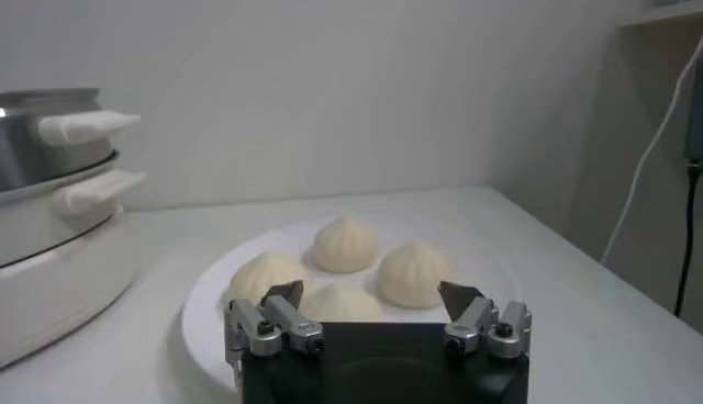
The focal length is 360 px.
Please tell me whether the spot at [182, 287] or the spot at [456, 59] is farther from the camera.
the spot at [456, 59]
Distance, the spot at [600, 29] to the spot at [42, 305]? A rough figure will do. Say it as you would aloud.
eight hundred sixty-nine millimetres
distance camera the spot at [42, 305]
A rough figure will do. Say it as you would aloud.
three hundred eighteen millimetres
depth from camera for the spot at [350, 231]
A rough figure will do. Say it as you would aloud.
four hundred ten millimetres
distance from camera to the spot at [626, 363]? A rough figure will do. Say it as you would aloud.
two hundred ninety-five millimetres
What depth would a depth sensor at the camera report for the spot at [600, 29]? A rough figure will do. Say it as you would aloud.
six hundred twenty-six millimetres
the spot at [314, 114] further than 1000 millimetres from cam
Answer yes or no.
no
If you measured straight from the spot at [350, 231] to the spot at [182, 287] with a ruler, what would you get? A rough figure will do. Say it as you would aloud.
two hundred seven millimetres
